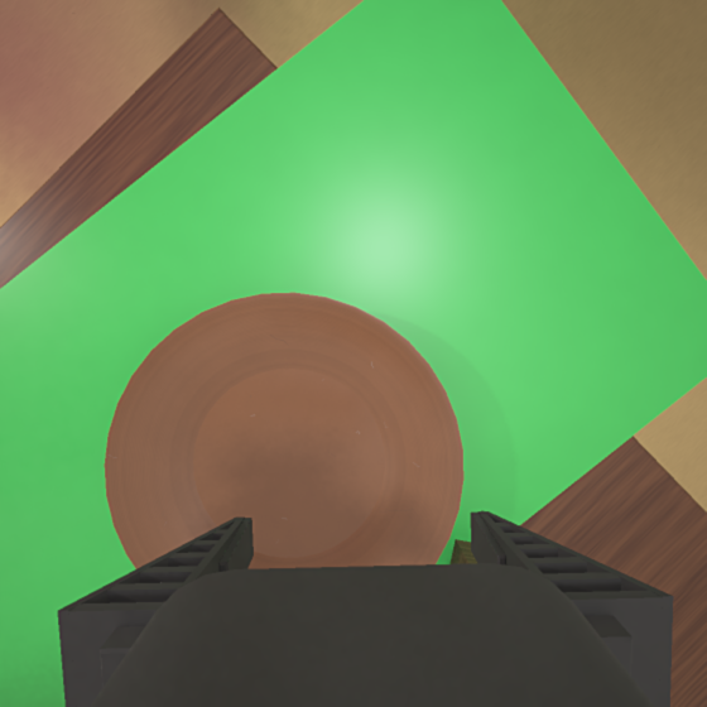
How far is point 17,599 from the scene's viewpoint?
0.746ft

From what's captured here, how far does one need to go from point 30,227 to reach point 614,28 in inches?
61.10

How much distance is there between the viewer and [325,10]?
111.5 centimetres

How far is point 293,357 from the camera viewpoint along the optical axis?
22.0cm

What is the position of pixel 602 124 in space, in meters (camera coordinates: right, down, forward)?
(0.712, -0.654, 1.149)

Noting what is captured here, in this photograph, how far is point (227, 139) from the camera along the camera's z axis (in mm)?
221

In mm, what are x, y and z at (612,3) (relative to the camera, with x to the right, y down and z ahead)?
(733, -990, 1137)

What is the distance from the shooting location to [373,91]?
223mm

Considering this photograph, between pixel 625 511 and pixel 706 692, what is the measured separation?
12.3 cm

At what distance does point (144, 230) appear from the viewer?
8.73 inches

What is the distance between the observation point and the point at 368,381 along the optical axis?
0.220 metres

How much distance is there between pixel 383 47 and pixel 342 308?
14.8 centimetres

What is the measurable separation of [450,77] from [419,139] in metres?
0.038

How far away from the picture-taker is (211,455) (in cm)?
22.3
